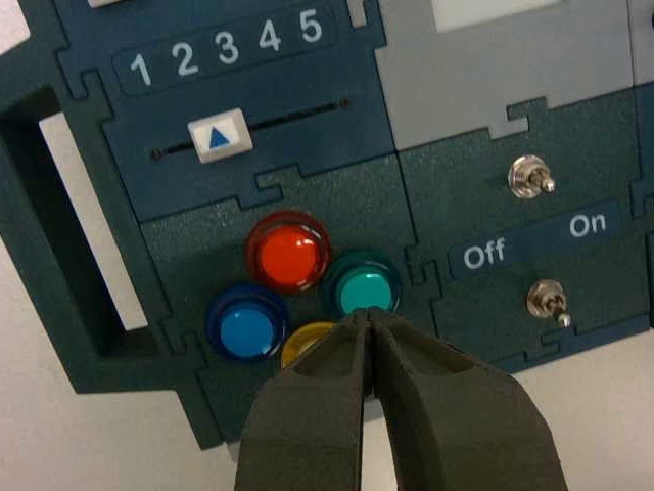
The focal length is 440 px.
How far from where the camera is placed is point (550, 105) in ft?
0.553

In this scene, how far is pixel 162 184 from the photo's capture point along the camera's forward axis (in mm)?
161

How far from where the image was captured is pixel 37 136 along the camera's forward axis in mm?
172

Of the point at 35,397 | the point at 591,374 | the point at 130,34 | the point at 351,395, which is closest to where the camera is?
the point at 351,395

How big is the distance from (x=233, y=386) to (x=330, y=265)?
2.53 inches

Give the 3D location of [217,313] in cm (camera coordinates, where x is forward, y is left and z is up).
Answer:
(16.9, 4.1, -2.6)

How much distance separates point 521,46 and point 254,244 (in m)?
0.124

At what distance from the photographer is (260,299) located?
170 mm

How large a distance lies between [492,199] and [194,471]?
251 mm

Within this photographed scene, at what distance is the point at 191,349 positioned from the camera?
17.6 cm

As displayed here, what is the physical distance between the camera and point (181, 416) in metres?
0.278

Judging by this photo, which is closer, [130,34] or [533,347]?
[130,34]

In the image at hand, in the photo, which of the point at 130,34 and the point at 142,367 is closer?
the point at 130,34

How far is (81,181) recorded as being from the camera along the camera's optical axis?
24.1 cm

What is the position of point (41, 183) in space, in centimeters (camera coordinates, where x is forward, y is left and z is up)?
(16.8, 10.7, 2.3)

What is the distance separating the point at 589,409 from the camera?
30.8 cm

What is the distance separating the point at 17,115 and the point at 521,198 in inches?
7.49

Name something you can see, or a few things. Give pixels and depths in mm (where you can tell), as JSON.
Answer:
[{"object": "red button", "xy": [288, 255], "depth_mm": 163}, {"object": "green button", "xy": [365, 289], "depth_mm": 169}, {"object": "yellow button", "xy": [304, 341]}]
